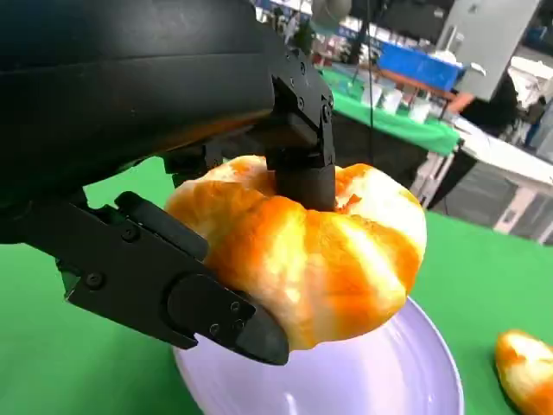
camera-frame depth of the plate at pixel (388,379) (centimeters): 23.2
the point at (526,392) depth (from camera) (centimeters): 23.5
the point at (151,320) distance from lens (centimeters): 8.4
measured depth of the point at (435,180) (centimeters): 102.3
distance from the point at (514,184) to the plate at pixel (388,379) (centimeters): 114.9
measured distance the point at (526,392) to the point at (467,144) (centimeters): 99.9
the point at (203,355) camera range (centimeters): 20.0
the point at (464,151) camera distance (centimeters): 106.8
